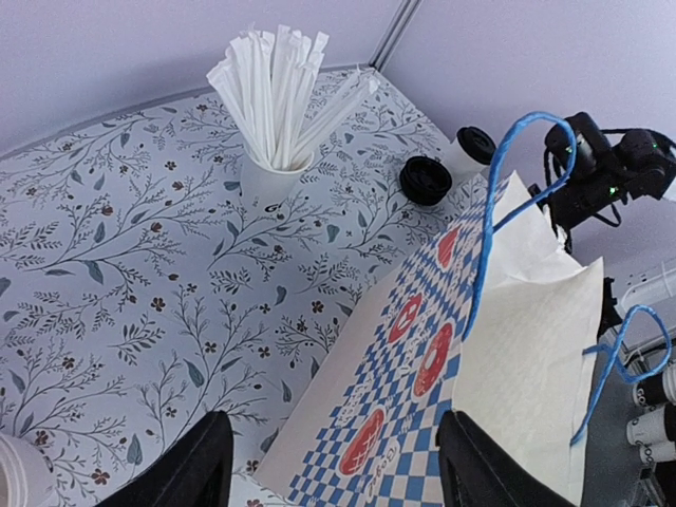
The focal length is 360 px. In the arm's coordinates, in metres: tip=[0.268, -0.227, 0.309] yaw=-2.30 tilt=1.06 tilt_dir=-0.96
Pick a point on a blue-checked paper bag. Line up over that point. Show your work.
Blue-checked paper bag: at (355, 444)
Where the gripper would land: (226, 441)
Offset right in the image ≈ 0.069 m
Offset up in the image ≈ 0.000 m
Image right, in the arm's axes = (cos(yaw), sin(yaw)) = (cos(-2.30), sin(-2.30)) = (-0.666, -0.746)
Image up, in the arm's axes = (-sin(yaw), cos(yaw)) = (0.746, -0.666)
Move = offset right × image right + offset up × image up = 0.069 × (-0.666, -0.746) + 0.000 × (0.746, -0.666) = (-0.046, -0.051) m
New position = tip + move = (0.268, -0.227) + (-0.046, -0.051) = (0.222, -0.278) m
Distance to move = √((-0.046)² + (-0.051)²) = 0.069 m
Lined up before the move (within 0.02 m)? 0.069 ≥ 0.02, so no
